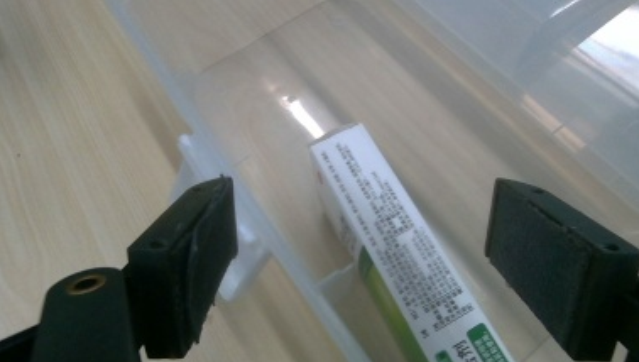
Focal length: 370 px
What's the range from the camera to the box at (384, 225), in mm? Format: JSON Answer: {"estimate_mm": 147}
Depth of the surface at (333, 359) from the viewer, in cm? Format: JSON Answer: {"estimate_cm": 21.7}
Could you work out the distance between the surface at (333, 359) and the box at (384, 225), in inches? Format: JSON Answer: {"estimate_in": 4.4}
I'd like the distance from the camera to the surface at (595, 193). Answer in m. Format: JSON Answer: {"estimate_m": 0.245}
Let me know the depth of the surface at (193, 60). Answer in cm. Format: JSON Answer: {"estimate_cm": 31.1}
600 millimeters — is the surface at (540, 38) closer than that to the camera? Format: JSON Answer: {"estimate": true}
